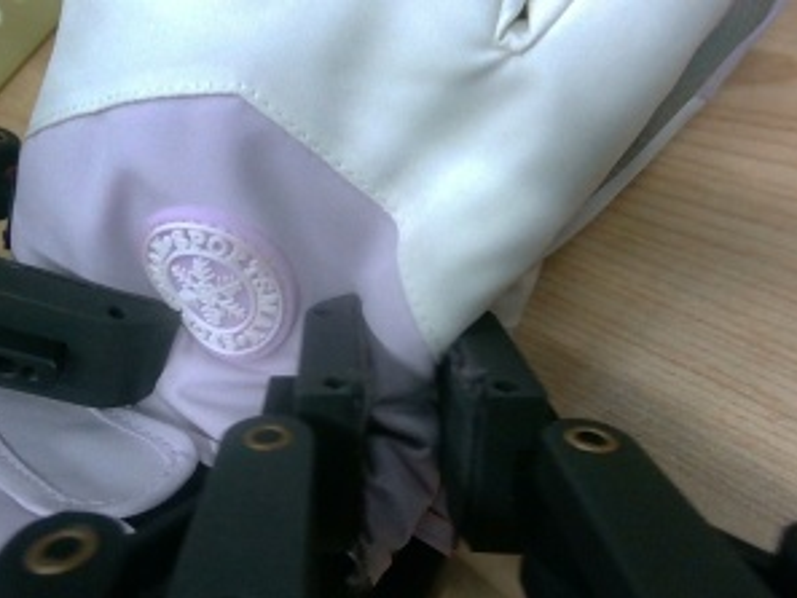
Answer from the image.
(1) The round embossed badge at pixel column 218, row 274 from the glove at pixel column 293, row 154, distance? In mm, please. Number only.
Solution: 24
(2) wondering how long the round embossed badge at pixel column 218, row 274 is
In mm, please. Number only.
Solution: 29
